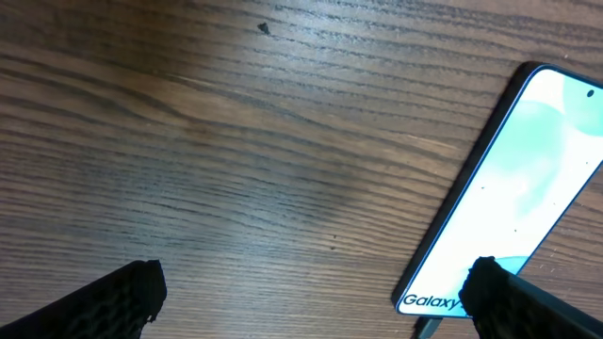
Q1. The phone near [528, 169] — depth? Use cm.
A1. approx. 15.7 cm

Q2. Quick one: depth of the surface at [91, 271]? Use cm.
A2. approx. 14.6 cm

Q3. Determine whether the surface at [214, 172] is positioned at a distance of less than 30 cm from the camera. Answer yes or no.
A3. yes

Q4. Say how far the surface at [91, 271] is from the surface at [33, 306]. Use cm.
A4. approx. 3.5 cm

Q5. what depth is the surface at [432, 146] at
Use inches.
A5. approx. 5.9 in

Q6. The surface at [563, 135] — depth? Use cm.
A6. approx. 15.0 cm

